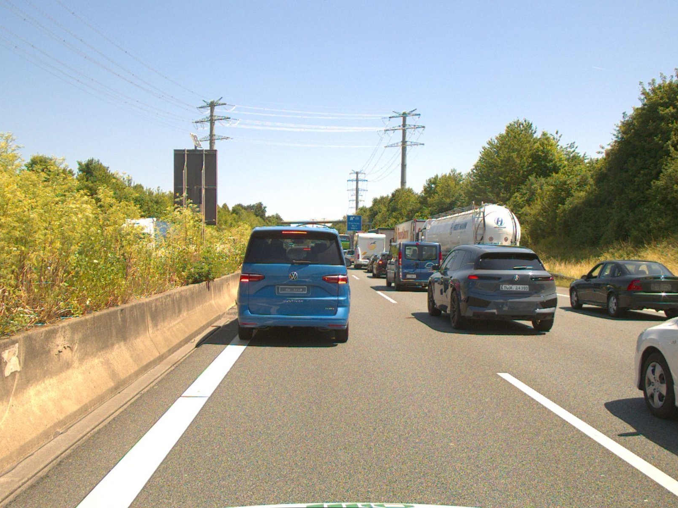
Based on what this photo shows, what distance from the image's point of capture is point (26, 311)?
20.1 feet

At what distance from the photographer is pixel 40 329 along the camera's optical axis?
5.99 metres

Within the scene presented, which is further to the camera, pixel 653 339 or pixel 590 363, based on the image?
pixel 590 363

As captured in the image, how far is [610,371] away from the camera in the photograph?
916 cm

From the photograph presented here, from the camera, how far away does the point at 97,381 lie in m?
7.03

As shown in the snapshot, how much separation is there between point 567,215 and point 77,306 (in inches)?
1905

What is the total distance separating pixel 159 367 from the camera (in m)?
9.20

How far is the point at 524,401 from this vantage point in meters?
7.13

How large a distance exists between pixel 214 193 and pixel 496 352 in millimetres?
11379

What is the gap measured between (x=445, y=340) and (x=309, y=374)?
4.23m

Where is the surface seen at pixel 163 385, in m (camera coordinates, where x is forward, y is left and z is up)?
(7.66, 1.97, -1.41)

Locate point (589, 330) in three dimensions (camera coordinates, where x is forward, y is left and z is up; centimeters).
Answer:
(1412, -512, -149)

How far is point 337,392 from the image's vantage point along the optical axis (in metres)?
7.48

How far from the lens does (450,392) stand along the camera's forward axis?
7.57 m

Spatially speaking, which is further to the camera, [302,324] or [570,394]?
[302,324]

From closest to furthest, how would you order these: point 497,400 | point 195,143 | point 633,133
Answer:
point 497,400 → point 195,143 → point 633,133

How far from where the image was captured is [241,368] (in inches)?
348

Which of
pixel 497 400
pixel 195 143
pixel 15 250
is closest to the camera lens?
pixel 15 250

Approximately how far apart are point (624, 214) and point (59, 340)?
41.9m

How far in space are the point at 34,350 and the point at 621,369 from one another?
731cm

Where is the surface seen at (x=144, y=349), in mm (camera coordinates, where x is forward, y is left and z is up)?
(9000, 2576, -1206)

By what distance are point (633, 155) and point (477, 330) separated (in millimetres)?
37011

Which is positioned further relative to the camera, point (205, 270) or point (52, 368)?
point (205, 270)
